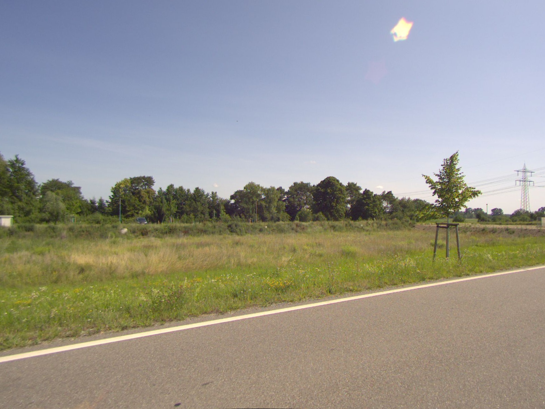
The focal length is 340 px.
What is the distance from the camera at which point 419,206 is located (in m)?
12.7

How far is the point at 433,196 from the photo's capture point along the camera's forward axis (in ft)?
41.3

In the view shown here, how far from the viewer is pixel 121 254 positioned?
22323mm

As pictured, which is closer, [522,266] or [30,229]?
[522,266]

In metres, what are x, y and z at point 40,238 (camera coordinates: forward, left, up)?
(33.35, 23.65, -3.29)

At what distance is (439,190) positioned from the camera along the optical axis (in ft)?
41.8

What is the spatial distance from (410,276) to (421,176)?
629 cm

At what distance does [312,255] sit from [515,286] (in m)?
21.1

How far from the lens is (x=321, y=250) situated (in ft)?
94.9

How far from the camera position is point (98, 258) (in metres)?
20.5

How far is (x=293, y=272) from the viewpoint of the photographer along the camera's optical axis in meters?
19.3

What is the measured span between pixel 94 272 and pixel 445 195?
17840 millimetres

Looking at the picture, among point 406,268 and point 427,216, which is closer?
point 406,268

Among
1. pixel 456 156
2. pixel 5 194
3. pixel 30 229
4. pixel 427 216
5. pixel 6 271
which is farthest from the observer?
pixel 5 194

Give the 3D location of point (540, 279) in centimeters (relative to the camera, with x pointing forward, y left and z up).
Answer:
(738, -576, -154)

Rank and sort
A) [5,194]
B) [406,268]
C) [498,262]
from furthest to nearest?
[5,194], [498,262], [406,268]

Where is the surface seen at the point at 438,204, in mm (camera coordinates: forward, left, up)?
(12672, -6174, 8)

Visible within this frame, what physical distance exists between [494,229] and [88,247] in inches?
2449

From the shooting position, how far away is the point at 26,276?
55.6 feet

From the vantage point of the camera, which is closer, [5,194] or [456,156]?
[456,156]

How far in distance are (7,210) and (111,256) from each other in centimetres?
5243

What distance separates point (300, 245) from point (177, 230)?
2328 centimetres

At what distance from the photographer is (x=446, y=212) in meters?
12.7
